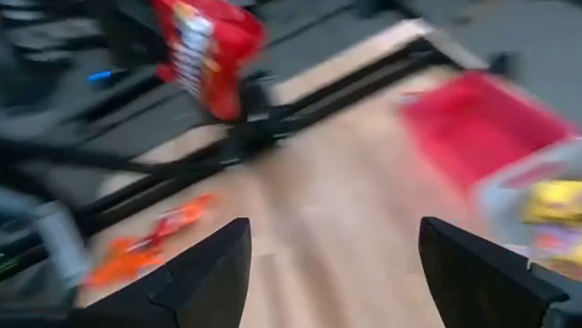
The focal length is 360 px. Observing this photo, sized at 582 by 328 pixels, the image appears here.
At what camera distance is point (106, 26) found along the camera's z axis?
25.6 centimetres

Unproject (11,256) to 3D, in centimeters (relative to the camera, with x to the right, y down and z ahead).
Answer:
(-55.2, 18.4, 73.0)

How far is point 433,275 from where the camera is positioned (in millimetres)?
93

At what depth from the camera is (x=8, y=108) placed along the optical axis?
108.53 inches

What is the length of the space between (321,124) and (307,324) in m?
0.350

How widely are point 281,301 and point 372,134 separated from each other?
11.63 inches

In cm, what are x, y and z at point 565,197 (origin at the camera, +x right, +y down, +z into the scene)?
(28.1, 3.4, 35.5)

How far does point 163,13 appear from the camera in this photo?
258 millimetres

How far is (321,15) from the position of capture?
286.5 cm

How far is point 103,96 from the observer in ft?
3.267

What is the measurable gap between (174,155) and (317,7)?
8.523 feet

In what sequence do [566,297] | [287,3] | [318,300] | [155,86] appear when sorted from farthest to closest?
[287,3]
[155,86]
[318,300]
[566,297]

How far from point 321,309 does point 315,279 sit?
0.134ft

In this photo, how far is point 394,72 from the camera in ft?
2.141

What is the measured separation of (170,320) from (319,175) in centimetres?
52.2

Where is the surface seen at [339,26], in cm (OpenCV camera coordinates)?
(35.6, -99.9, 263.0)

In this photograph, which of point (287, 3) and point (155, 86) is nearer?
point (155, 86)

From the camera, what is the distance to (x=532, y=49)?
172.8cm

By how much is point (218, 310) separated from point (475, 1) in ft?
8.588

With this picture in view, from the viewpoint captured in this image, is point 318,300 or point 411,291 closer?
point 411,291

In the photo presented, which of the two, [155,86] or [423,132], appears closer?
[423,132]

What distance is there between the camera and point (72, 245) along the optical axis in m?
0.653

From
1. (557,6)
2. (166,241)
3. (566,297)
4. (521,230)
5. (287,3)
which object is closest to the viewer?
(566,297)
